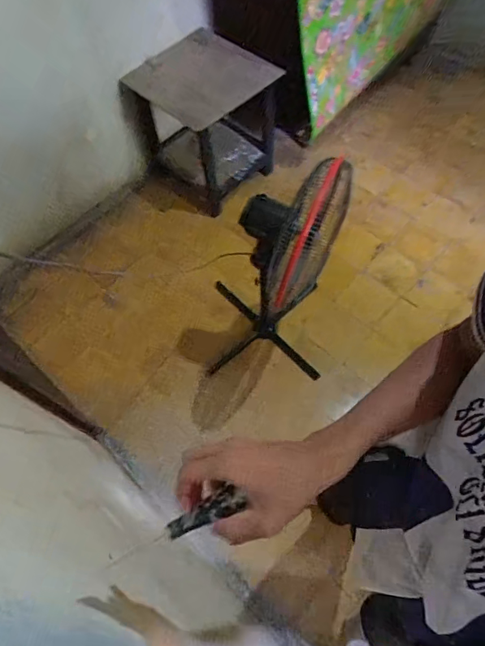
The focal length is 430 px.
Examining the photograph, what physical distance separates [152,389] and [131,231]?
2.764 feet

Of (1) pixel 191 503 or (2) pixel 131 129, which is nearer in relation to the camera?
(1) pixel 191 503

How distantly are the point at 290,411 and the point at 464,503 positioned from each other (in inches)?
52.71

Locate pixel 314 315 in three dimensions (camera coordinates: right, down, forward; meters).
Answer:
(0.296, -0.029, 1.781)

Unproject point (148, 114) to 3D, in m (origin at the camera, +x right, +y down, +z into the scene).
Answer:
(-0.387, -0.856, 1.766)

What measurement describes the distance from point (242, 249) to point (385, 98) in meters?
1.295

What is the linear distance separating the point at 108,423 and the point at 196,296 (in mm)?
617

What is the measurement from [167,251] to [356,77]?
126.8cm

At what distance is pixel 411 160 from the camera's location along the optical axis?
2197mm

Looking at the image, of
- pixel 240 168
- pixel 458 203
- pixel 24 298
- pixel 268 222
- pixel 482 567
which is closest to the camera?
pixel 482 567

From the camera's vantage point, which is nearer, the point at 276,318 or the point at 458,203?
the point at 276,318

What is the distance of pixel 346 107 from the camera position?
2.248 metres

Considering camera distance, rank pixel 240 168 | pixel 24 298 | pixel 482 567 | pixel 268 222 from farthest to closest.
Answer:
pixel 240 168 > pixel 24 298 > pixel 268 222 > pixel 482 567

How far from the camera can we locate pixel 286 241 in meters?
1.255

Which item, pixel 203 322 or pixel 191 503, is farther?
pixel 203 322

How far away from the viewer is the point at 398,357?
1.728 meters

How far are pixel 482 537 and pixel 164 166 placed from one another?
1.973 m

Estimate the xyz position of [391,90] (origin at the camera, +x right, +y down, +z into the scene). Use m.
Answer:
(0.858, -1.340, 2.474)

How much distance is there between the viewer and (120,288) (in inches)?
72.32

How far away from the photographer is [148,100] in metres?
1.691

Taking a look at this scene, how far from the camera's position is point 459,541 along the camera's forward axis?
41.3 cm

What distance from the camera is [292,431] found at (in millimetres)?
1699

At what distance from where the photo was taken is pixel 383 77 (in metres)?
2.353
